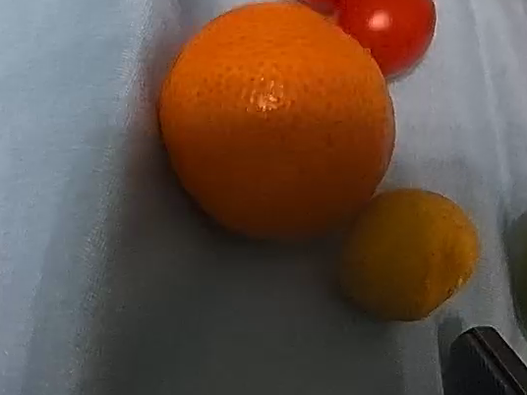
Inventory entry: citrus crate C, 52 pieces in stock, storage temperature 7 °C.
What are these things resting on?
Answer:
They are lying on a pale, bluish-grey surface that looks like cloth.
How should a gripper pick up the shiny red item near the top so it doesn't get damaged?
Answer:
Gently, without squeezing hard.
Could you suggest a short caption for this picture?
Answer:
Colorful round produce on pale cloth
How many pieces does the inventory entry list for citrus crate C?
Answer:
The entry lists 52 pieces in stock for citrus crate C.
Determine whether the big orange near x=273, y=119 is narrower than 6 centimetres.
Answer:
Yes
